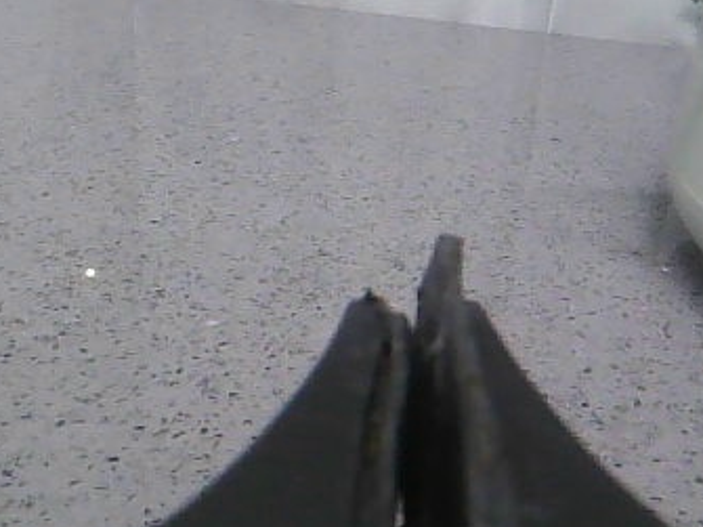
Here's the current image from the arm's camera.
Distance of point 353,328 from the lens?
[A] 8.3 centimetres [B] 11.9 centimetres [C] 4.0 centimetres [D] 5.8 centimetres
B
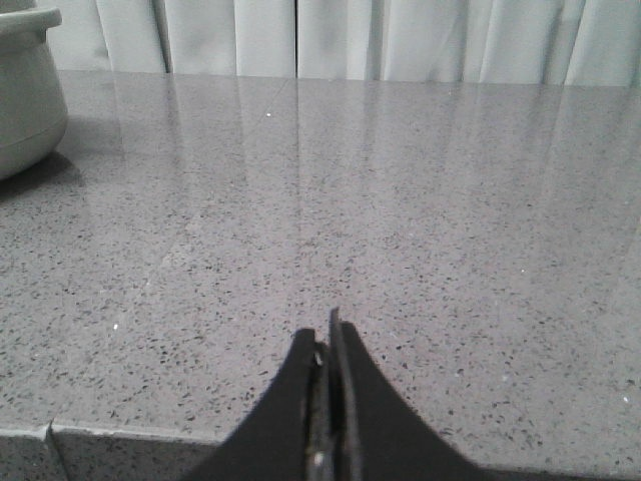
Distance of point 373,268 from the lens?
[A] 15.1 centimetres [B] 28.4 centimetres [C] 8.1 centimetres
B
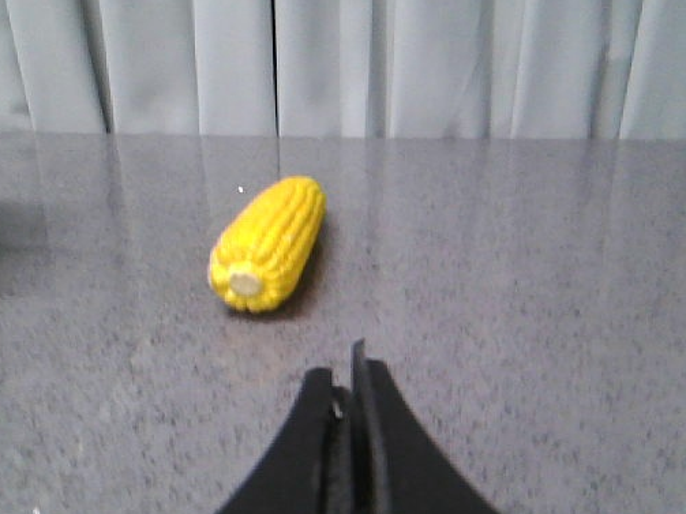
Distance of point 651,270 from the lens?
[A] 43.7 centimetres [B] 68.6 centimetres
A
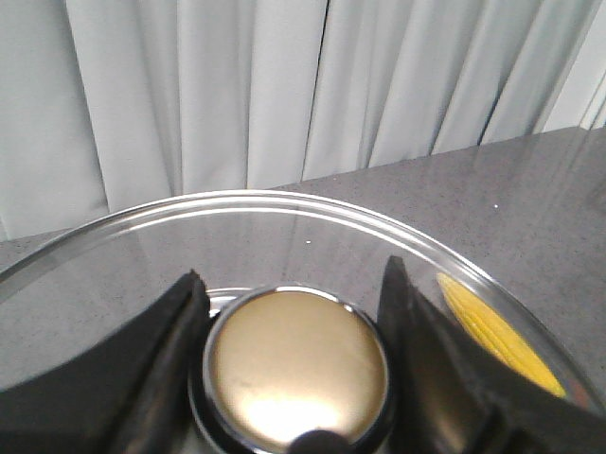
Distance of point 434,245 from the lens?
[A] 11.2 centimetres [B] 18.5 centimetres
B
